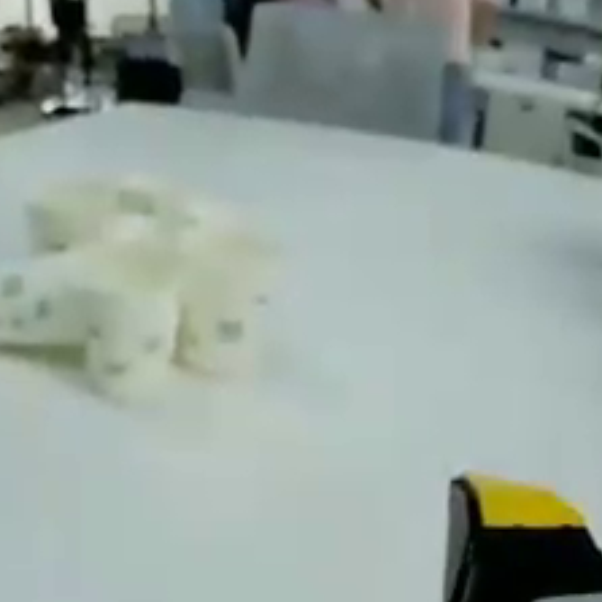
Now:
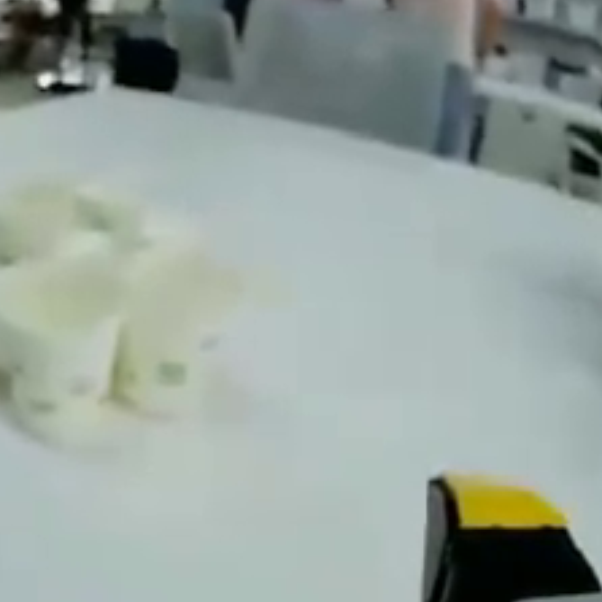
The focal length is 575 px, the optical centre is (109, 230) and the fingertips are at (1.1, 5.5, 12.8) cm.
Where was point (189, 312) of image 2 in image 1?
[240, 275]
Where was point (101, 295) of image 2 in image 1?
[159, 265]
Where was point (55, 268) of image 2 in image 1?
[110, 248]
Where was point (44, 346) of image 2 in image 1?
[121, 306]
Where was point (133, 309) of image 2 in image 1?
[188, 278]
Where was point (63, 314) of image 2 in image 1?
[135, 276]
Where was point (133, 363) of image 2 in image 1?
[194, 326]
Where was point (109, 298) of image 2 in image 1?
[167, 267]
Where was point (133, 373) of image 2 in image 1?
[194, 336]
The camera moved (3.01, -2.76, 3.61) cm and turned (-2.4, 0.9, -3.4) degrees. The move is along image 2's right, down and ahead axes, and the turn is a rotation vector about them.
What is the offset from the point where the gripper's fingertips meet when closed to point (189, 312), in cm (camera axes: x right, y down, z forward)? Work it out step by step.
In image 1: (240, 275)
Lens distortion: small
With the camera's turn undone = (240, 275) rotated by (2.4, -0.9, 3.4) degrees = (228, 258)
Disparity in y = 258 - 312 = -54 px
Pixels from centre = 258 - 230 = 28 px
Depth = (focal length · move down - pixels from centre · move ahead) / disparity = (575 · (-2.76) - 28 · 3.61) / (-54) = (-1587 - 101.08) / (-54) = -1688.08 / (-54) = 31.3 cm
Right of the camera = (x - centre x) · depth / focal length = (189 - 109) · 31.3 / 575 = 4.4 cm
Down from the camera = (y - centre y) · depth / focal length = (312 - 230) · 31.3 / 575 = 4.5 cm
Offset = (right, down, depth) - fingertips = (4.4, 4.5, 31.3) - (1.1, 5.5, 12.8) = (3.3, -1.0, 18.5) cm
If I closed now, would that point be between the fingertips? no
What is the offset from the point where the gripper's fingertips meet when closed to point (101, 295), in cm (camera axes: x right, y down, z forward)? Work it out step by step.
In image 1: (159, 265)
Lens distortion: small
With the camera's turn undone = (159, 265) rotated by (2.4, -0.9, 3.4) degrees = (148, 243)
Disparity in y = 243 - 295 = -52 px
Pixels from centre = 243 - 230 = 13 px
Depth = (focal length · move down - pixels from centre · move ahead) / disparity = (575 · (-2.76) - 13 · 3.61) / (-52) = (-1587 - 46.93) / (-52) = -1633.93 / (-52) = 31.4 cm
Right of the camera = (x - centre x) · depth / focal length = (101 - 109) · 31.4 / 575 = -0.4 cm
Down from the camera = (y - centre y) · depth / focal length = (295 - 230) · 31.4 / 575 = 3.5 cm
Offset = (right, down, depth) - fingertips = (-0.4, 3.5, 31.4) - (1.1, 5.5, 12.8) = (-1.5, -2.0, 18.6) cm
If I closed now, would that point be between the fingertips? no
